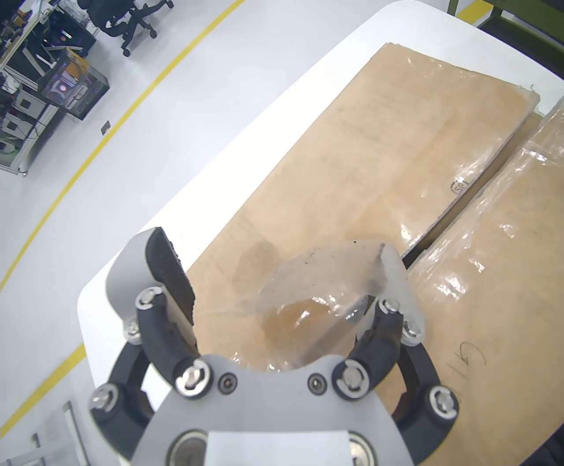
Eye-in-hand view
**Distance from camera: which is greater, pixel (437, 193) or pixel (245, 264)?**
pixel (245, 264)

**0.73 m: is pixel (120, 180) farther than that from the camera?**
yes

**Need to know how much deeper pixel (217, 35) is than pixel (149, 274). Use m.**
around 1.42 m

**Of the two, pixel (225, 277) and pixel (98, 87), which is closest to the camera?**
pixel (225, 277)

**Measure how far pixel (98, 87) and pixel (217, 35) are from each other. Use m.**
around 1.34 m

